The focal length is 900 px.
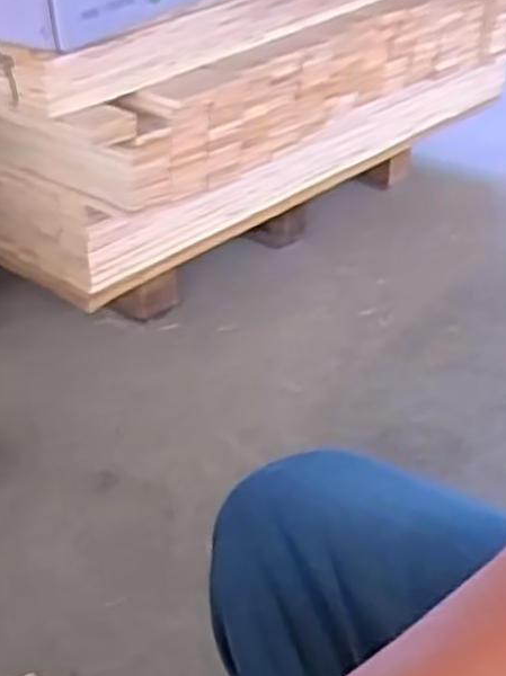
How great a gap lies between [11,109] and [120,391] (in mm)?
473

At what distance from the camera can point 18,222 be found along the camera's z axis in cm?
149.3

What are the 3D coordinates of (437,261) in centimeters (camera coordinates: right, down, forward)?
(35.5, -14.4, 179.5)

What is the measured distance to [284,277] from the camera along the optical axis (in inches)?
69.21

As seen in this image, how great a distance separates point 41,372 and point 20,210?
0.286m

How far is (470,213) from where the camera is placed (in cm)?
196.2

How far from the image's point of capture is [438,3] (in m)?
1.718

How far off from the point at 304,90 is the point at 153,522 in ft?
2.426

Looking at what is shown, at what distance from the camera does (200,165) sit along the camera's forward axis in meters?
1.351

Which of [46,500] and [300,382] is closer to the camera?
[46,500]

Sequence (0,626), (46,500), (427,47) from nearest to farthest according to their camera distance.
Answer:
(0,626) → (46,500) → (427,47)

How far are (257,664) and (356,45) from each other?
4.037ft

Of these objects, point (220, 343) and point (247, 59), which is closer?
point (247, 59)

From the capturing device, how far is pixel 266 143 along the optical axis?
57.21 inches

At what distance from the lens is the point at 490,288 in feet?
5.666

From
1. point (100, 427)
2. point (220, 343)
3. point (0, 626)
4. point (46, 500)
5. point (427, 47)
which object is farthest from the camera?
point (427, 47)

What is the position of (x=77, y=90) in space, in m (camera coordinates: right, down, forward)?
(-0.238, -0.332, 1.226)

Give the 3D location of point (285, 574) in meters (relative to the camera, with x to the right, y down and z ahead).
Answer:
(0.020, 0.145, 0.547)

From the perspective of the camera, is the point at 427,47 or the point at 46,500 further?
the point at 427,47

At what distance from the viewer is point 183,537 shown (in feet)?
3.878

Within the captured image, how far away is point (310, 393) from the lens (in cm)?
146.9

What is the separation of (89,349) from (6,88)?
20.72 inches

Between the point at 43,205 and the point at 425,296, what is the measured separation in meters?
0.714
